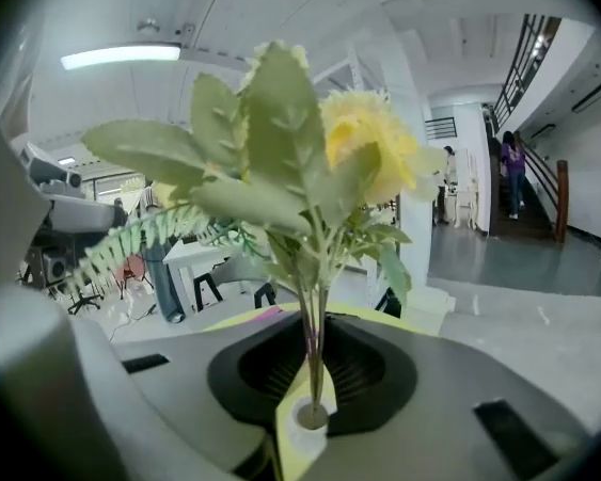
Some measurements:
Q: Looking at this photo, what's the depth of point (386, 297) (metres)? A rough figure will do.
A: 1.18 m
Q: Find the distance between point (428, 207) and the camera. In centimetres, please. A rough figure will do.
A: 92 cm
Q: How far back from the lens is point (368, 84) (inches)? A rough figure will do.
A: 33 in
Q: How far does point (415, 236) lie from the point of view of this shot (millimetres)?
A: 1036 mm
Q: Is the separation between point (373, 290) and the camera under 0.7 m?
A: no
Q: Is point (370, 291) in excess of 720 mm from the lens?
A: yes
